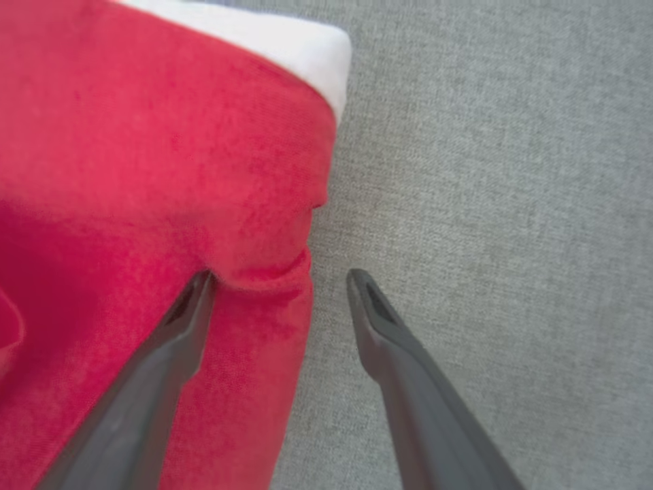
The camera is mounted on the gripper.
Q1. Could you estimate how far the spot at column 552, row 256 is from the camera, in inches? Format: JSON
A1. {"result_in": 4.3}

Q2. What is the depth value of the spot at column 352, row 357, in inches? Format: JSON
A2. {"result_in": 4.3}

Q3. How far is the spot at column 611, row 395 from me, looking through this camera, in inches? Format: JSON
A3. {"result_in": 4.3}

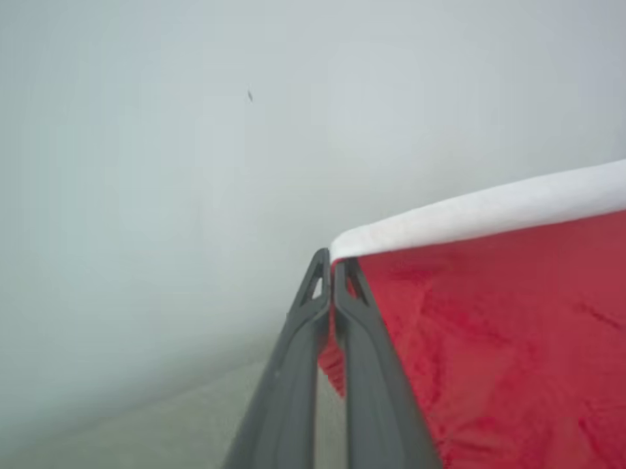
Q4. Could you estimate how far the spot at column 465, row 155 is from the camera, in inches? Format: JSON
A4. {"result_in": 16.4}

Q5. What is the depth value of the spot at column 347, row 214, in inches? Format: JSON
A5. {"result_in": 15.6}

Q6. How far is the spot at column 515, row 20 from me, looking through this camera, in inches? Format: JSON
A6. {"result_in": 14.3}

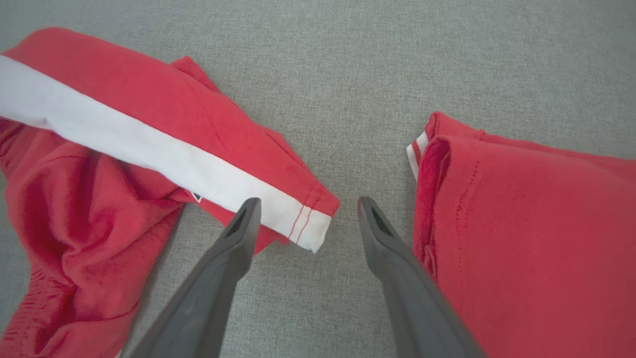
Q7. Could you estimate how far the spot at column 531, row 52 is from the camera, in inches? Format: JSON
A7. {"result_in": 7.1}

Q8. What is the depth value of the spot at column 469, row 22, in inches? Format: JSON
A8. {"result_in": 7.6}

Q9. How far is the spot at column 402, row 207 from me, looking through this camera, in inches? Format: JSON
A9. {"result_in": 6.0}

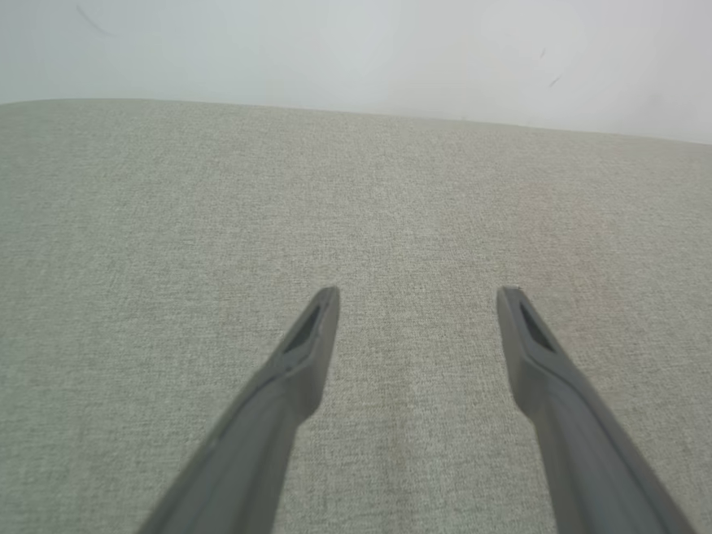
Q10. Could you estimate how far the spot at column 128, row 234 is from the camera, in inches? Format: JSON
A10. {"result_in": 9.5}

Q11. What is the depth value of the spot at column 682, row 434, in inches? Format: JSON
A11. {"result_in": 6.8}

Q12. How far is the spot at column 304, row 172 from me, looking through this camera, in inches? Format: JSON
A12. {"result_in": 11.4}

